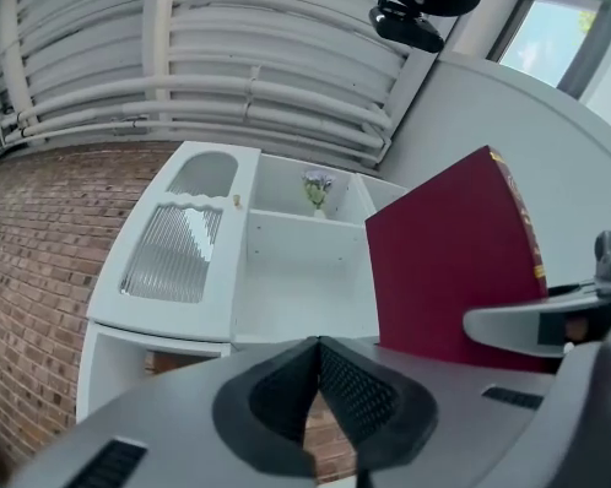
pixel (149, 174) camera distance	0.885 meters.
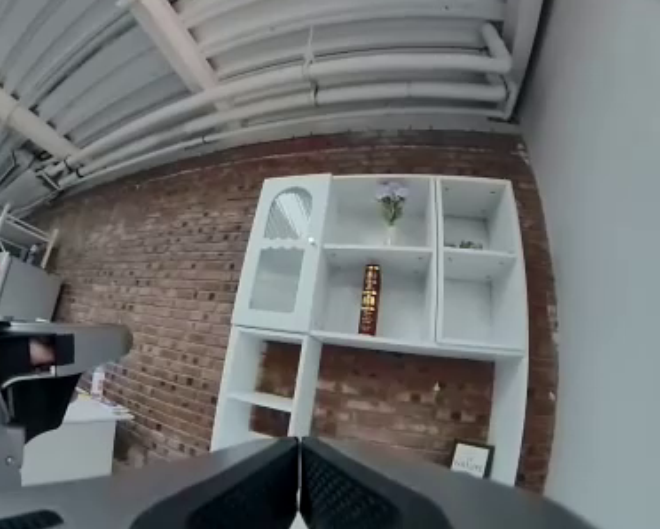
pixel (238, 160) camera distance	1.777 meters.
